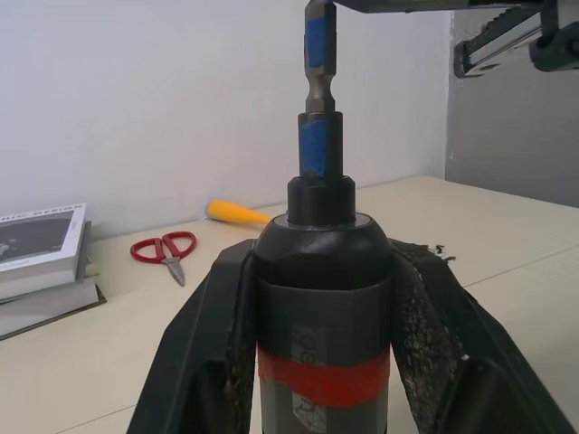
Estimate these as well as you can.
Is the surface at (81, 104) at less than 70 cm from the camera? yes
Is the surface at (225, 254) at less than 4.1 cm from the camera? no
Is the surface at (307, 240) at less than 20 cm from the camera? yes
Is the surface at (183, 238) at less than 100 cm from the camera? yes
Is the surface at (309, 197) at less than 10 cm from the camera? yes
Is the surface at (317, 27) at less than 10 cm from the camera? yes
